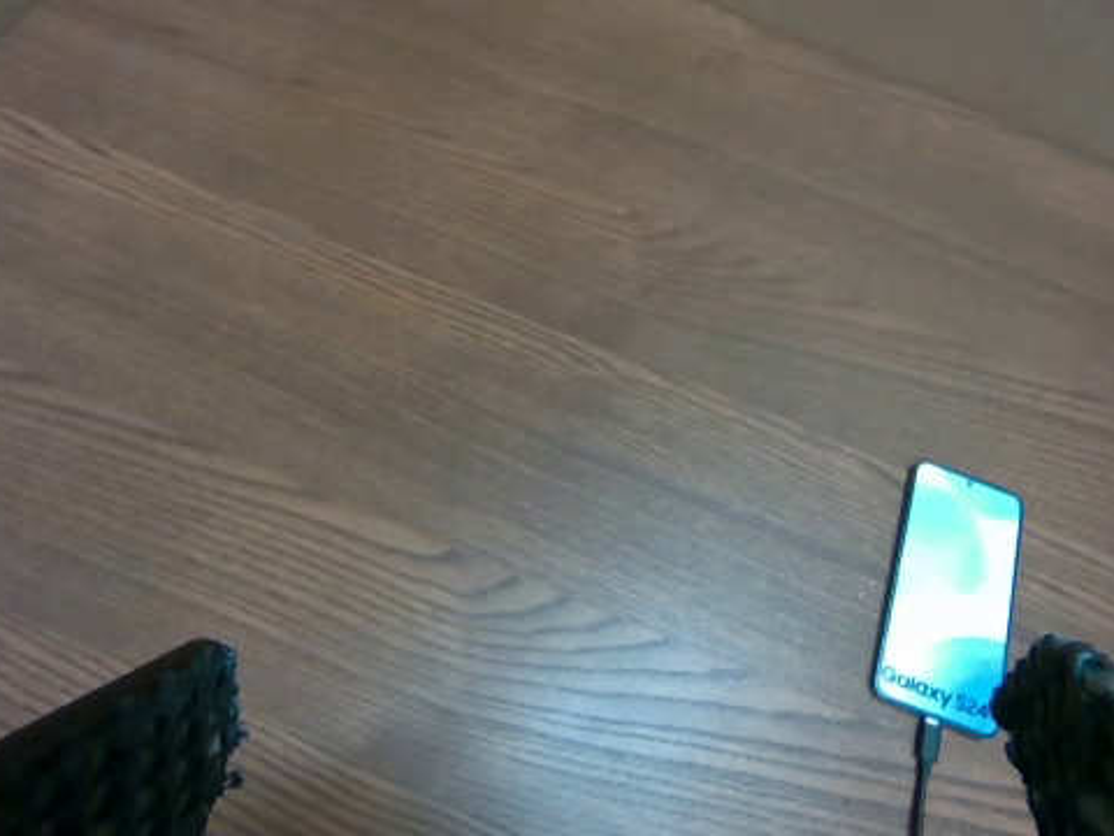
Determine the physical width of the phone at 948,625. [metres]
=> about 0.075 metres
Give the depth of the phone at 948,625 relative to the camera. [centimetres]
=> about 44.9 centimetres
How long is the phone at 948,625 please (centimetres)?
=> about 15.5 centimetres
